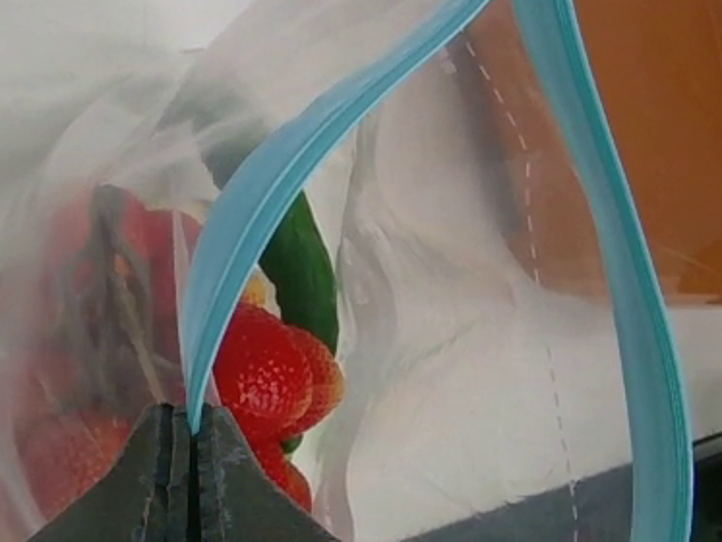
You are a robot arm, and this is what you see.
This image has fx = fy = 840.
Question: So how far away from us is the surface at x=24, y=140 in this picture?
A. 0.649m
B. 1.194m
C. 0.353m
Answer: C. 0.353m

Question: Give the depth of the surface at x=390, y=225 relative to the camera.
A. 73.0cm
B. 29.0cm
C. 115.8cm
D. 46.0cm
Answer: D. 46.0cm

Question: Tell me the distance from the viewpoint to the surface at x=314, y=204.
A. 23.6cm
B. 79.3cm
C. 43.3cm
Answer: C. 43.3cm

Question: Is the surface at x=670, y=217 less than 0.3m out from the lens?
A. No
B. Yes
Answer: A. No

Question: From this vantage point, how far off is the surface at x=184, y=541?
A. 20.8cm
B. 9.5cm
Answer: B. 9.5cm

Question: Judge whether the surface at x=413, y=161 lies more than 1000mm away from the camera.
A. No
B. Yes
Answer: A. No

